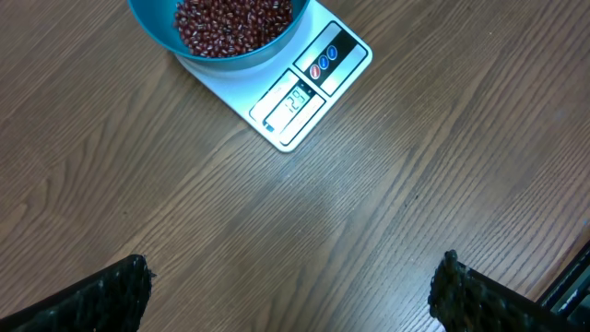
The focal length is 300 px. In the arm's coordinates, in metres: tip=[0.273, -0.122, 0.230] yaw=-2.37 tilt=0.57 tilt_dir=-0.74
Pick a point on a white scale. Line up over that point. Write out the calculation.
White scale: pixel (281, 93)
Going straight down, the gripper lands at: (303, 222)
Gap right in the image ≈ -0.024 m
Gap up in the image ≈ 0.139 m
Image right, in the arm's axes = (cos(yaw), sin(yaw)) = (cos(-2.37), sin(-2.37)) = (-0.717, -0.697)
Image up, in the arm's axes = (-sin(yaw), cos(yaw)) = (0.697, -0.717)
Move = gap right × image right + gap up × image up = -0.024 × (-0.717, -0.697) + 0.139 × (0.697, -0.717) = (0.114, -0.083) m
Goal = tip + move = (0.273, -0.122) + (0.114, -0.083) = (0.387, -0.205) m
Length of the move = √(0.114² + (-0.083)²) = 0.141 m
Lined up already (within 0.02 m)? 0.141 ≥ 0.02, so no
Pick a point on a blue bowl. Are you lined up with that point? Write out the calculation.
Blue bowl: pixel (154, 19)
Going straight down, the gripper lands at: (303, 222)
Gap right in the image ≈ -0.136 m
Gap up in the image ≈ 0.187 m
Image right, in the arm's axes = (cos(yaw), sin(yaw)) = (cos(-2.37), sin(-2.37)) = (-0.717, -0.697)
Image up, in the arm's axes = (-sin(yaw), cos(yaw)) = (0.697, -0.717)
Move = gap right × image right + gap up × image up = -0.136 × (-0.717, -0.697) + 0.187 × (0.697, -0.717) = (0.228, -0.039) m
Goal = tip + move = (0.273, -0.122) + (0.228, -0.039) = (0.501, -0.161) m
Length of the move = √(0.228² + (-0.039)²) = 0.231 m
Lined up (within 0.02 m)? 0.231 ≥ 0.02, so no
